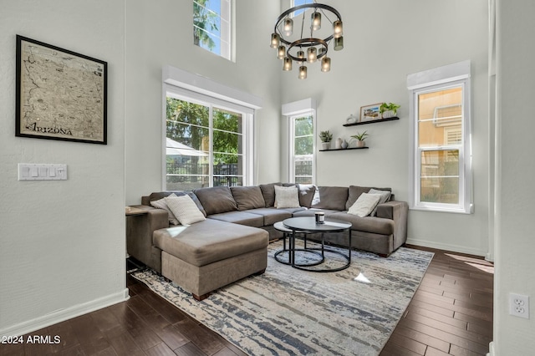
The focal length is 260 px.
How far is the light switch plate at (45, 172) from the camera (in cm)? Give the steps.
Edge pixels: (17, 172), (67, 172)
Actual size ≈ 36.3 cm
Size in pixels = 67 − 17 = 50 px
Distance from the camera = focal length × actual size / size in pixels = 260 × 36.3 / 50 = 188.8 cm
